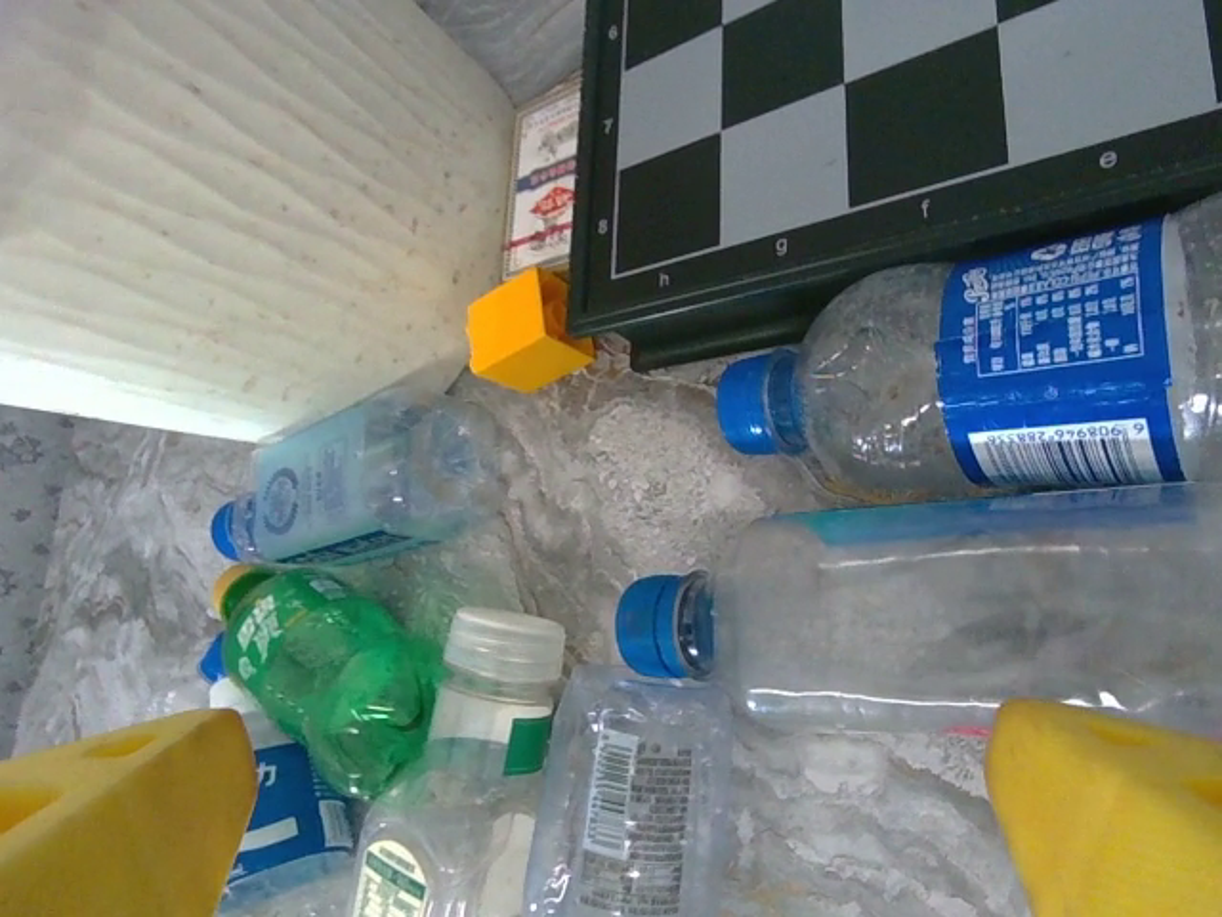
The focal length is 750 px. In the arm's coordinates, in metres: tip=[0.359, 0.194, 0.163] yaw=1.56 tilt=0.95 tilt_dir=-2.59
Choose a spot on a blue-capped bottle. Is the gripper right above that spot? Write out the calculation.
Blue-capped bottle: at (917, 612)
Spot straight below the gripper: (872, 720)
Offset right in the picture ≈ 0.014 m
Offset up in the picture ≈ 0.022 m
Picture right, in the arm's axes = (cos(yaw), sin(yaw)) = (cos(1.56), sin(1.56)) = (0.011, 1.000)
Picture up, in the arm's axes = (-sin(yaw), cos(yaw)) = (-1.000, 0.011)
Move = offset right * picture right + offset up * picture up = 0.014 * (0.011, 1.000) + 0.022 * (-1.000, 0.011) = (-0.022, 0.014) m
Target = tip + move = (0.359, 0.194) + (-0.022, 0.014) = (0.337, 0.208) m
Length of the move = sqrt((-0.022)^2 + 0.014^2) = 0.026 m
Lined up (within 0.02 m)? 0.026 >= 0.02, so no
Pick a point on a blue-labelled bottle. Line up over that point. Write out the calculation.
Blue-labelled bottle: at (1032, 363)
Spot straight below the gripper: (872, 720)
Offset right in the picture ≈ 0.045 m
Offset up in the picture ≈ 0.069 m
Picture right, in the arm's axes = (cos(yaw), sin(yaw)) = (cos(1.56), sin(1.56)) = (0.011, 1.000)
Picture up, in the arm's axes = (-sin(yaw), cos(yaw)) = (-1.000, 0.011)
Move = offset right * picture right + offset up * picture up = 0.045 * (0.011, 1.000) + 0.069 * (-1.000, 0.011) = (-0.069, 0.046) m
Target = tip + move = (0.359, 0.194) + (-0.069, 0.046) = (0.290, 0.240) m
Length of the move = sqrt((-0.069)^2 + 0.046^2) = 0.083 m
Already lined up (within 0.02 m)? 0.083 >= 0.02, so no
